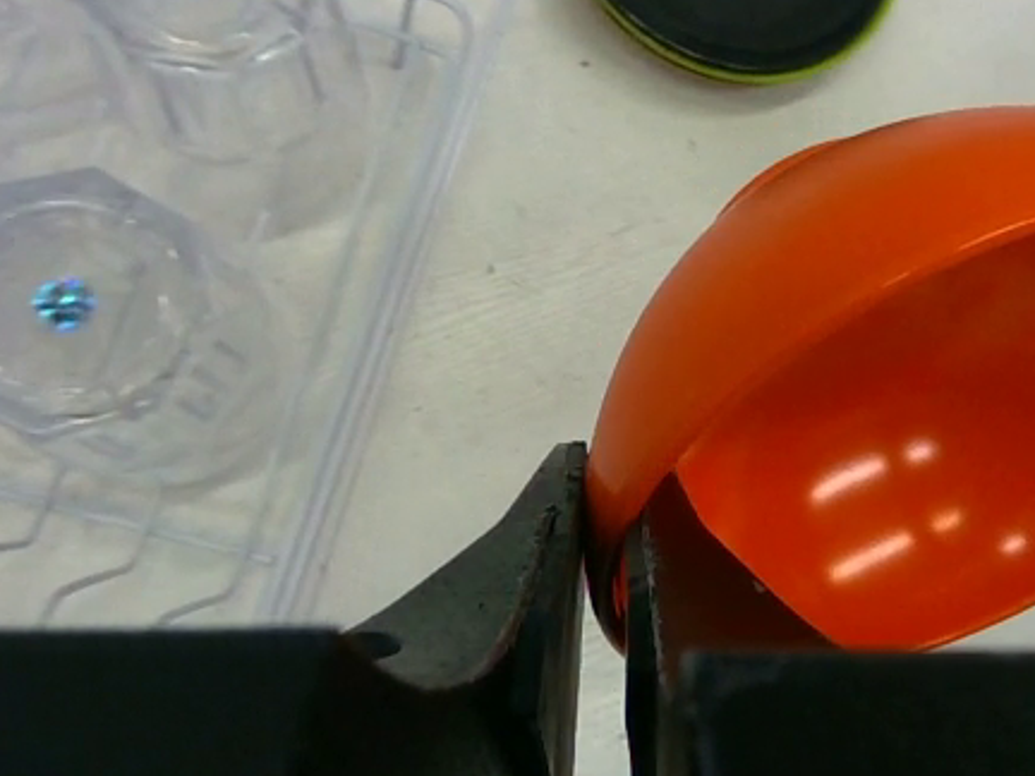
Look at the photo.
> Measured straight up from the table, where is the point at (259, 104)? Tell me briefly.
It's 10 centimeters up.
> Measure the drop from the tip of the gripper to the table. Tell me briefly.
The tips are 21 centimeters up.
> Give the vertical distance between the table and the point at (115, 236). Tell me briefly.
Its height is 11 centimeters.
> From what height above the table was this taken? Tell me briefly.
The camera is at 36 centimeters.
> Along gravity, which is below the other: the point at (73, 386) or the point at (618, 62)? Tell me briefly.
The point at (618, 62) is lower.
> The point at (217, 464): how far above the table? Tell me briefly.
Its height is 0 centimeters.
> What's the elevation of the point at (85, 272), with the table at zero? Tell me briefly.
Its height is 11 centimeters.
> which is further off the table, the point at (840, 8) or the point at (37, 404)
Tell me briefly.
The point at (37, 404) is higher.
